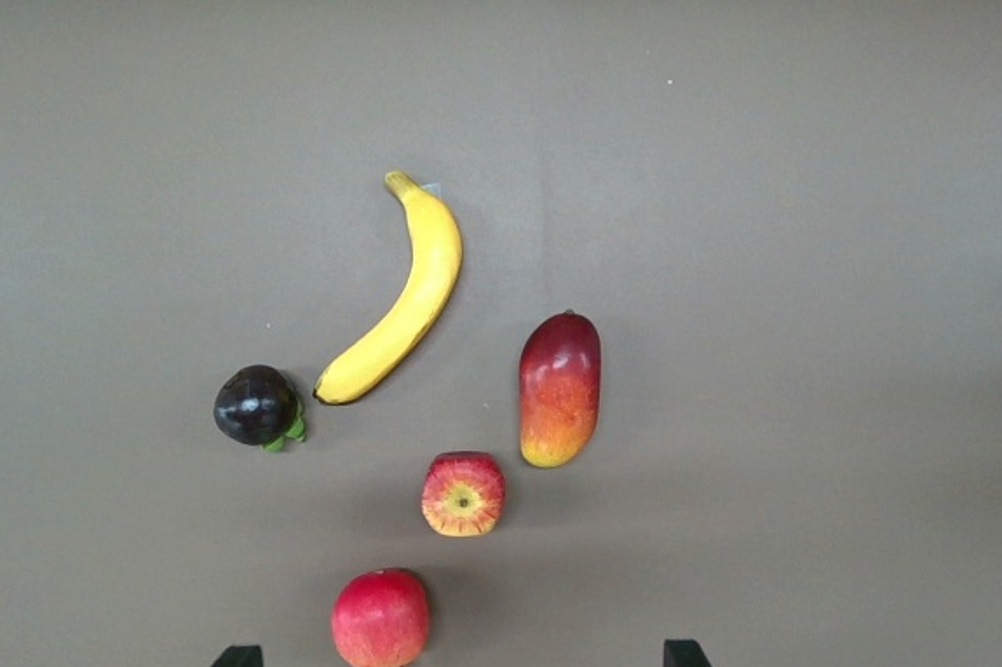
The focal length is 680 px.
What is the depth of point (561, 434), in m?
0.51
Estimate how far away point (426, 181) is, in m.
0.54
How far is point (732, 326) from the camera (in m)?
0.55
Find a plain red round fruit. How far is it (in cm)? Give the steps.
Location: (379, 613)
Opposite edges: (335, 605), (427, 634)
Size in pixels = √((427 − 335)² + (634 − 605)²) = 96 px
True size ≈ 7.5 cm
Depth = focal length × true size ÷ size in pixels = 680 × 7.5 ÷ 96 = 53.1 cm
